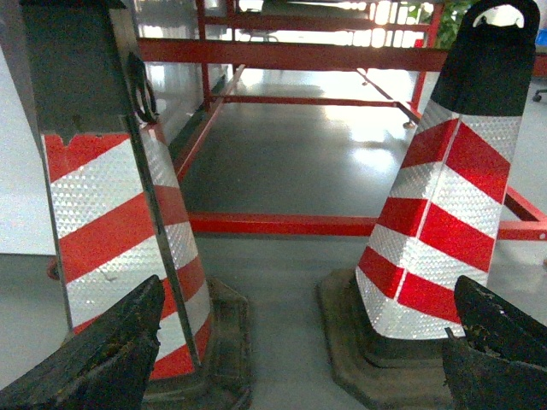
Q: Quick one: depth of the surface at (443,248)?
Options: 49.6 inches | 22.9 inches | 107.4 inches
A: 22.9 inches
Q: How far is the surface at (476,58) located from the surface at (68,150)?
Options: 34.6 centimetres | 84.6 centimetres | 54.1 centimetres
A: 54.1 centimetres
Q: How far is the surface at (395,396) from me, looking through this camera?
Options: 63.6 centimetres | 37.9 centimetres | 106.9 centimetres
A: 63.6 centimetres
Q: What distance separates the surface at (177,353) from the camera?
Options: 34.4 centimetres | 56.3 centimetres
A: 56.3 centimetres
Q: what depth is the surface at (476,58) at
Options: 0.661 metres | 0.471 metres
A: 0.471 metres
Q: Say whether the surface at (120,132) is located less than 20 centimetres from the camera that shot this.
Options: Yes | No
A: No
